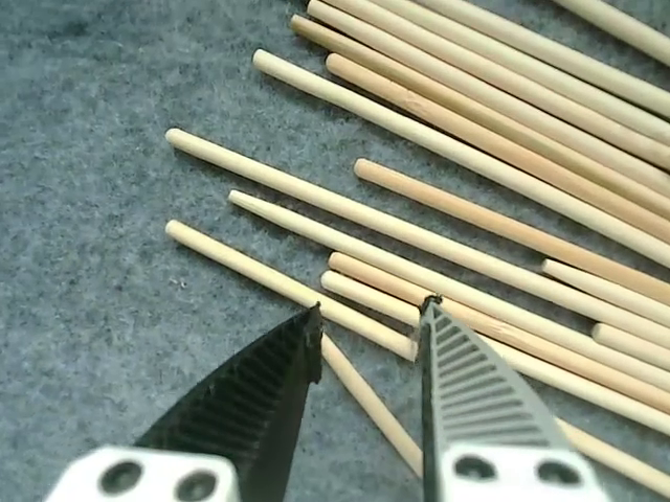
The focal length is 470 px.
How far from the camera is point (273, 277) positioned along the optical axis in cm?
14.4

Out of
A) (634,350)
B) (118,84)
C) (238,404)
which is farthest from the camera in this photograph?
(118,84)

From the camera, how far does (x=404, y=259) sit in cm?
13.9

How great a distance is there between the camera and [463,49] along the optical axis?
0.137 metres

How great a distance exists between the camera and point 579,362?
0.135m

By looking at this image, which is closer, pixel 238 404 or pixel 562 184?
pixel 238 404

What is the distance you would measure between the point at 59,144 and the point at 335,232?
0.096m

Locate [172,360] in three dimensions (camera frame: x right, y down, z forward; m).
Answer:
(-0.052, 0.035, 0.152)

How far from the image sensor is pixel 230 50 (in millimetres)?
149

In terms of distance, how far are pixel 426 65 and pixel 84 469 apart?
127 millimetres

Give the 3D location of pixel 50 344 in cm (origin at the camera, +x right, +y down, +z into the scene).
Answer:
(-9.3, 3.1, 15.7)

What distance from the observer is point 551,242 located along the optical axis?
5.34 inches

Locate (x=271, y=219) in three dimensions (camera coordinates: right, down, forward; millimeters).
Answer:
(-19, -10, 145)

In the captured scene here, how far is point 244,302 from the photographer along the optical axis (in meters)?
0.149

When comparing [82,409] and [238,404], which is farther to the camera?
[82,409]

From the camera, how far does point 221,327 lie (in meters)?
0.150

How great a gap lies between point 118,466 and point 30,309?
0.351ft

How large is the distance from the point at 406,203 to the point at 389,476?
8.3cm

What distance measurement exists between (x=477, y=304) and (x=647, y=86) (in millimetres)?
77

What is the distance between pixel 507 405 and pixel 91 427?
0.437 feet

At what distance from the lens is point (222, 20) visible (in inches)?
5.87

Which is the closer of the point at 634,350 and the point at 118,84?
the point at 634,350

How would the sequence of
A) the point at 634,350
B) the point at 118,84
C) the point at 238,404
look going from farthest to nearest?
the point at 118,84
the point at 634,350
the point at 238,404
